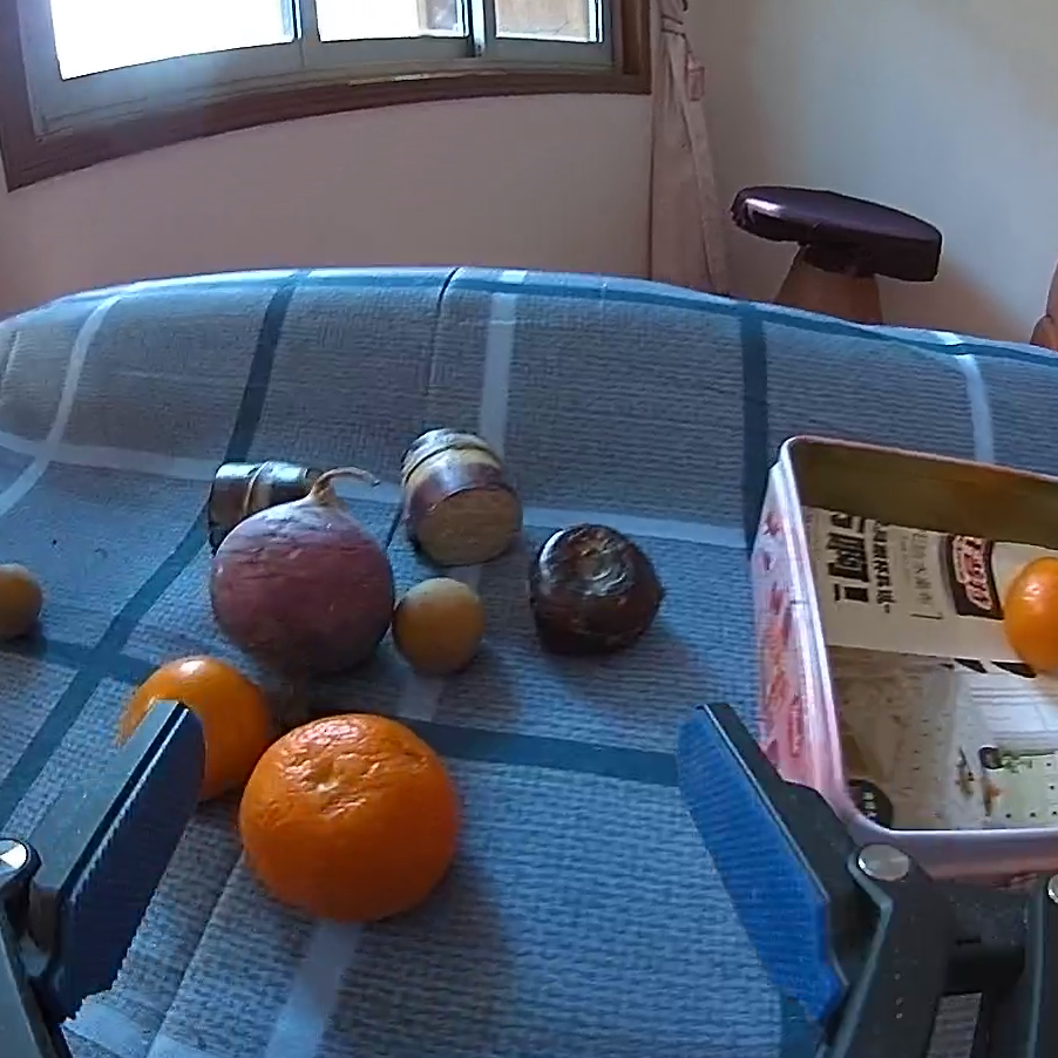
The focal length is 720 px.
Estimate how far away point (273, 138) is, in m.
1.152
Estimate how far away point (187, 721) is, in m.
0.107
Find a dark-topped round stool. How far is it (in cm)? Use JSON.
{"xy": [849, 241], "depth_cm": 149.3}
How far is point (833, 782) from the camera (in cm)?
11.4
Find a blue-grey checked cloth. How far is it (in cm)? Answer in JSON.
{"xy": [569, 1045], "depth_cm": 11.5}
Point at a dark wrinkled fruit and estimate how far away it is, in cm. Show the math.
Position in the image: (595, 590)
Opposite edges: (530, 588), (662, 588)
Apparent span = 662 − 530 = 132 px
Real span ≈ 3.9 cm
Distance = focal length × real span / apparent span = 720 × 3.9 / 132 = 21.3 cm
